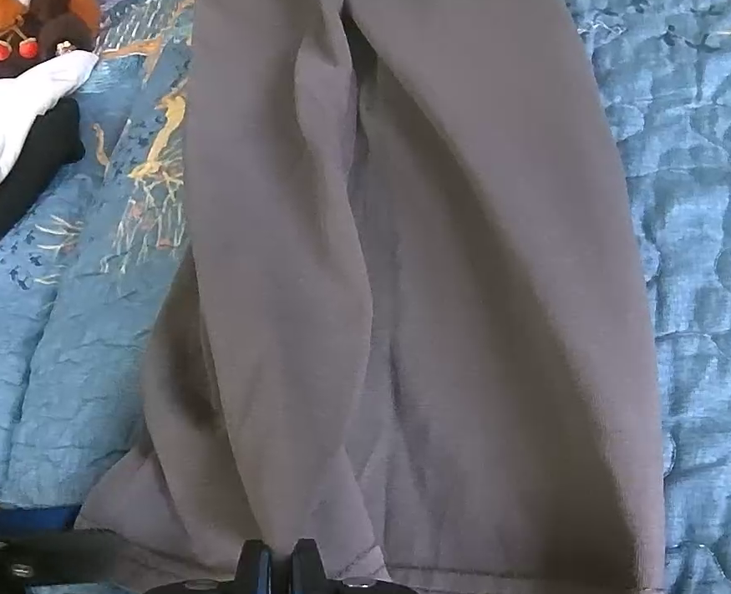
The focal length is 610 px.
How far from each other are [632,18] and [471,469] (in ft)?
0.68

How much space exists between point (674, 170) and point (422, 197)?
9.1 centimetres

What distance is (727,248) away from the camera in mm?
174

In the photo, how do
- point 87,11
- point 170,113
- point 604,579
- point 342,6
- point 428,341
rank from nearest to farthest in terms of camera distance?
1. point 604,579
2. point 428,341
3. point 342,6
4. point 170,113
5. point 87,11

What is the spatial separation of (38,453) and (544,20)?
0.36 m

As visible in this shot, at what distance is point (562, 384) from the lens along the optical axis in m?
0.16

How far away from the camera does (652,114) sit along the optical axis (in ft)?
0.69

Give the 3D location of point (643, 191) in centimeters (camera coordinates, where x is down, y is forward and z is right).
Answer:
(-3.9, 19.7, 9.6)

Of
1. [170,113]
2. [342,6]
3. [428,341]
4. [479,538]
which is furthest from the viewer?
[170,113]

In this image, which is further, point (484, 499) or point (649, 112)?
point (649, 112)

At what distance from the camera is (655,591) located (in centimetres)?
12.4

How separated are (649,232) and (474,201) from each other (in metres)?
0.06

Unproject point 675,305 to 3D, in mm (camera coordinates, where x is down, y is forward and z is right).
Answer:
(-1, 175, 96)

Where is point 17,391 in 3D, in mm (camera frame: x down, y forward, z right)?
(68, 437, -277)

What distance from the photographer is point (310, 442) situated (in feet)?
0.51

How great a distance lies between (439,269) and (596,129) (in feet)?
0.25

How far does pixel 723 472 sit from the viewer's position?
146mm

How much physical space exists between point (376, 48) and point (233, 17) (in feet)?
0.43

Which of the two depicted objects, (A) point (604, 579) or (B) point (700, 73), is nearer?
(A) point (604, 579)

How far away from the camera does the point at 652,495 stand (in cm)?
13.5

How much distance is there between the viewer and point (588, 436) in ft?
0.49

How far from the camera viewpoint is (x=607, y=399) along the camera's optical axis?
151mm

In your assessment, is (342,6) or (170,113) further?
(170,113)
